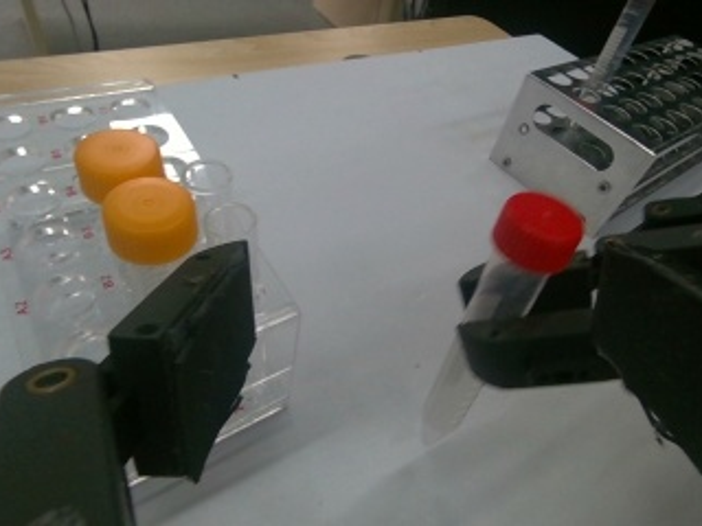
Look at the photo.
Question: Give a pixel on the held tube, and its distance along the optical axis in metres. Answer can't see it if you can't see it.
Answer: <507, 296>, 0.131 m

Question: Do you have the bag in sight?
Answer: No.

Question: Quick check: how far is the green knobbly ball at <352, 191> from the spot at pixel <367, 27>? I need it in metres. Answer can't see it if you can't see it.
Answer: can't see it

